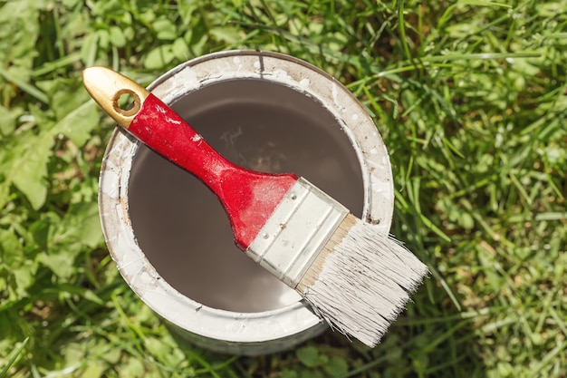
The paint can at (194, 221) is how far from the camera?
Options: 650 millimetres | 1154 millimetres

650 millimetres

Straight-line distance, the brush tip at (363, 281) to the paint brush at (281, 219)?
Options: 55 millimetres | 21 millimetres | 88 millimetres | 34 millimetres

55 millimetres

Range to the brush tip?
Options: 542 millimetres | 888 millimetres

542 millimetres

What is the distance between the red brush handle at (213, 169) and the metal ferrule at (296, 232), measured point to point?
Options: 224 millimetres | 115 millimetres | 59 millimetres

59 millimetres

I'm trying to figure out if the metal ferrule at (296, 232) or the spot at (437, 178) is closer to the camera. Which?
Options: the spot at (437, 178) | the metal ferrule at (296, 232)

the metal ferrule at (296, 232)

Estimate the distance from the camera to the red brush handle.
Options: 70 millimetres | 558 millimetres | 140 millimetres | 279 millimetres

558 millimetres

From where this photo was taken, how far away is the paint brush?
Options: 373 millimetres | 546 millimetres | 255 millimetres

546 millimetres

Give me the range from the camera to the spot at (165, 262).
Options: 374 millimetres | 609 millimetres

609 millimetres

